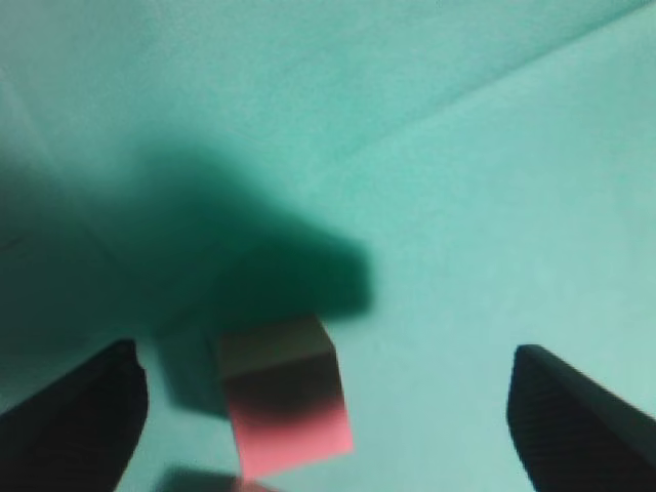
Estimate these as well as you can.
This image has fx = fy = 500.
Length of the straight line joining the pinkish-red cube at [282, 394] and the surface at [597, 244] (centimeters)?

approximately 11.8 centimeters

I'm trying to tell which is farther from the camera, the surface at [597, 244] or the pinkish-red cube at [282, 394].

the surface at [597, 244]

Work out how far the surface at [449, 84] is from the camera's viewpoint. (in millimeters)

approximately 151 millimeters

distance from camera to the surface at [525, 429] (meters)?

approximately 0.110 meters

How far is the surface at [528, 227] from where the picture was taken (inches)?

approximately 6.5 inches

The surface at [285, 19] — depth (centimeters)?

approximately 13.8 centimeters

